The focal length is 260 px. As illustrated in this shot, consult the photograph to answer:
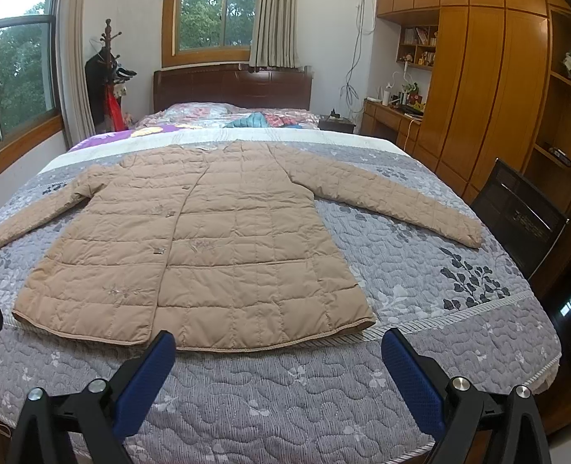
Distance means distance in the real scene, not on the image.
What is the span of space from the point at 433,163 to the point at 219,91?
7.598ft

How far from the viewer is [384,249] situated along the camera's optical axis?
1.308 ft

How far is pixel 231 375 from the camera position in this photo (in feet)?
0.74

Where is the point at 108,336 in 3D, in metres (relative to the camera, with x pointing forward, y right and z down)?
(0.215, -0.197, 0.110)

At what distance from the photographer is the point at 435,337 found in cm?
27.3

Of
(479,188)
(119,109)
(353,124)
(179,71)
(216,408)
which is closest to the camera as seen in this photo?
(216,408)

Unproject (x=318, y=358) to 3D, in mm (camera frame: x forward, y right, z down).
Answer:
(252, 36, 136)

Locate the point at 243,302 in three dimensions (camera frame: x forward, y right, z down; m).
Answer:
(0.283, -0.048, 0.080)

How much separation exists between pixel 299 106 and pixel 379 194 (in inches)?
103.76

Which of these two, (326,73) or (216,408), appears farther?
(326,73)

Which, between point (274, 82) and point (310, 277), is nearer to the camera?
point (310, 277)

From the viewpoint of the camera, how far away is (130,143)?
786mm

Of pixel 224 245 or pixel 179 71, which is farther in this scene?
pixel 179 71

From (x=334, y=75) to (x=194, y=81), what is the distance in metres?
1.62

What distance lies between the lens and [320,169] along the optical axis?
1.889 ft

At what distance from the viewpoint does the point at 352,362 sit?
248 mm

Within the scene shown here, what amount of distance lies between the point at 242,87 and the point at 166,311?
2.89 m

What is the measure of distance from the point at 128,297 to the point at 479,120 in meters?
1.98

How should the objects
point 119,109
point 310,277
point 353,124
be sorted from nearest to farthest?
point 310,277, point 119,109, point 353,124

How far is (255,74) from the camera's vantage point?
2481 mm

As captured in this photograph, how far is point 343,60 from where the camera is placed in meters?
2.54

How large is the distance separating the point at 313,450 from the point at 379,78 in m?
3.50

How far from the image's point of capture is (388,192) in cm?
53.1
